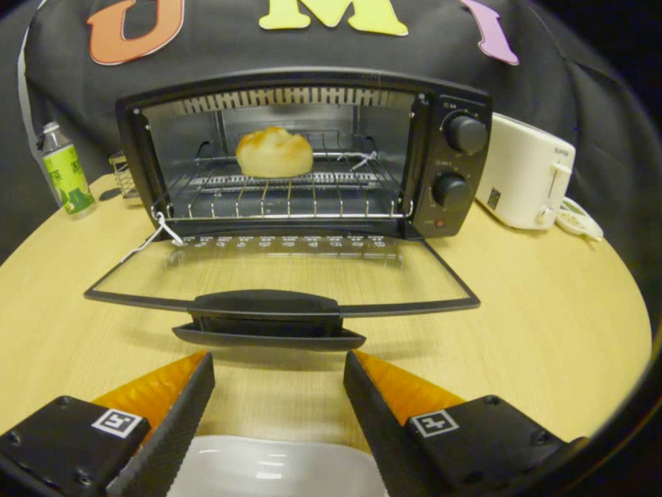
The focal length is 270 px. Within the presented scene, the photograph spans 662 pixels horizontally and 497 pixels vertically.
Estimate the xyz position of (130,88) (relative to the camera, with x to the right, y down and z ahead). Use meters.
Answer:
(-0.437, -0.445, 0.401)

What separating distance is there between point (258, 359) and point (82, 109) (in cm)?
78.4

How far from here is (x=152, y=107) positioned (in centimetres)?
16.6

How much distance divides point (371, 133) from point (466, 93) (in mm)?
182

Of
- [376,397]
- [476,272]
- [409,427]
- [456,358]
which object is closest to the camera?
[409,427]

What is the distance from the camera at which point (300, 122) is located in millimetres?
394

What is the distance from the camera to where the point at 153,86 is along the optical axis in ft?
0.516

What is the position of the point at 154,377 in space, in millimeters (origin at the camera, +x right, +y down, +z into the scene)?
(-77, 68, 93)

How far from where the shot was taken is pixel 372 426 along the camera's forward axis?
0.293ft

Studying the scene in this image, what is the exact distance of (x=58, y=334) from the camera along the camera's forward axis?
0.500ft

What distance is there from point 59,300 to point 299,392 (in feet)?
0.937

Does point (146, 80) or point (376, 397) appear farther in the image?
point (146, 80)

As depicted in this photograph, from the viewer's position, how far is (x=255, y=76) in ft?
0.529

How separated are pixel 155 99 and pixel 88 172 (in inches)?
24.55

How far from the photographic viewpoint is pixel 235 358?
172mm

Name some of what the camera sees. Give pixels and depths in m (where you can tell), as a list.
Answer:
- white toaster (526,172)
- coiled white cord (578,219)
- oven door (284,275): 0.252 m
- table (534,331)
- bun (274,153): 0.211 m
- white string (174,236)

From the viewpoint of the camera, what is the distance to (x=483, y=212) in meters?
0.382

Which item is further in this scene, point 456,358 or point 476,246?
point 476,246
